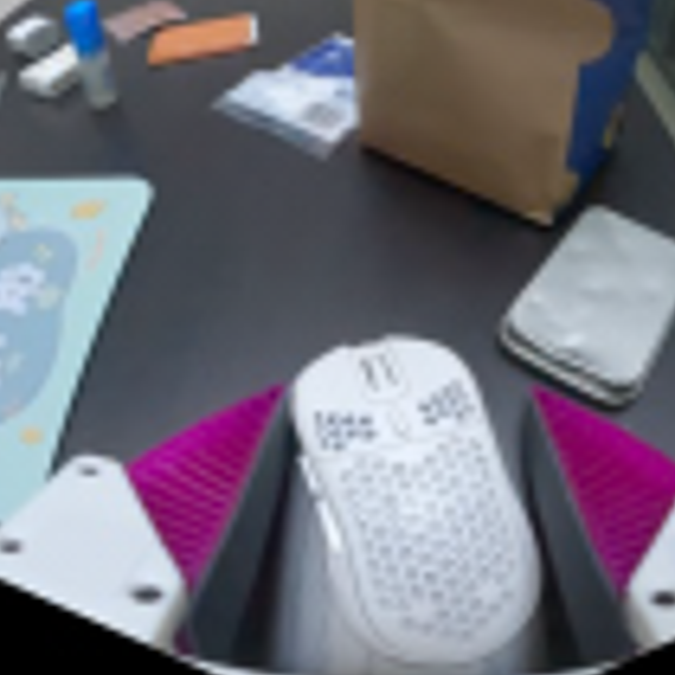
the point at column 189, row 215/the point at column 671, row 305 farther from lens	the point at column 189, row 215
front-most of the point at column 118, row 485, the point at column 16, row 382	the point at column 118, row 485
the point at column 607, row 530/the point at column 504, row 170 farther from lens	the point at column 504, row 170
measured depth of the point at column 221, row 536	10.4 cm
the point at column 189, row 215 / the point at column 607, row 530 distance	25.9 cm
